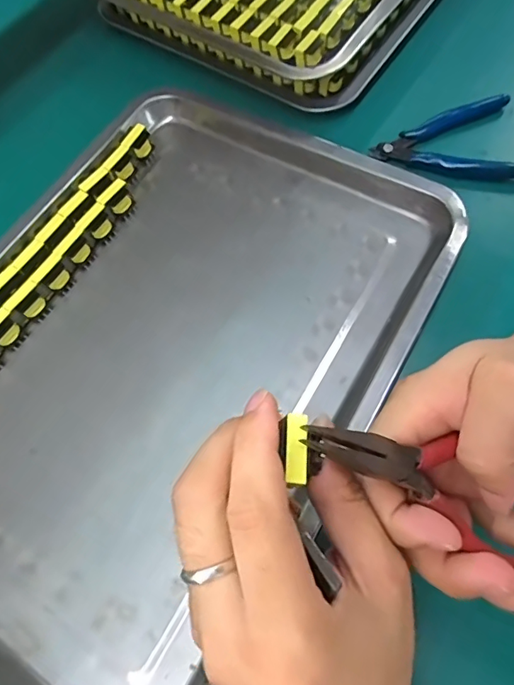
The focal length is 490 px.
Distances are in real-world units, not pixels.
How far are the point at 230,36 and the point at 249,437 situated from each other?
0.353 meters

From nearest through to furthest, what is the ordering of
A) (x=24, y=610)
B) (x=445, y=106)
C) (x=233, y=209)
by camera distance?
1. (x=24, y=610)
2. (x=233, y=209)
3. (x=445, y=106)

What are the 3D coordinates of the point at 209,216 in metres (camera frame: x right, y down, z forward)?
(-0.036, -0.097, 0.369)

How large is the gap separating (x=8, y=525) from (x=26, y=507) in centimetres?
1.3

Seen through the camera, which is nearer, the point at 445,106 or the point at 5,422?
the point at 5,422

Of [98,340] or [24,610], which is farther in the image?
[98,340]

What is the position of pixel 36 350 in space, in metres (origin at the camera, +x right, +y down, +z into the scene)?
(-0.151, 0.004, 0.348)

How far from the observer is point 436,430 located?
20.1 cm

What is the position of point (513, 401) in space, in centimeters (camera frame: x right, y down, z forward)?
(9.6, 2.1, 17.9)

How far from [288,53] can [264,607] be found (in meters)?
0.373

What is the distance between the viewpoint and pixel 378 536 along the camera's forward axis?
0.603 ft

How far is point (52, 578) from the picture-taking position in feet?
0.963

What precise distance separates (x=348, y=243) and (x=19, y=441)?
0.256 meters

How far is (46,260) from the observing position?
0.345 meters

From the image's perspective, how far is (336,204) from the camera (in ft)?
1.179

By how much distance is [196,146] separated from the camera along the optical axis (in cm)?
39.7

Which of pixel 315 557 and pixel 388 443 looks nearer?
pixel 315 557

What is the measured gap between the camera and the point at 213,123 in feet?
1.295

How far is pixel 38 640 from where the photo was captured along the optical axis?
281 mm

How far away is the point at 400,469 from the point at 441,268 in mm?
168

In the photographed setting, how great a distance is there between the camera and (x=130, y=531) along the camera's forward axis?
0.300 meters

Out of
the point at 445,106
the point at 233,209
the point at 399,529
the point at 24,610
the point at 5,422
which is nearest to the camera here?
the point at 399,529

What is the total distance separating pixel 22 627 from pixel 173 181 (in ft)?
1.005
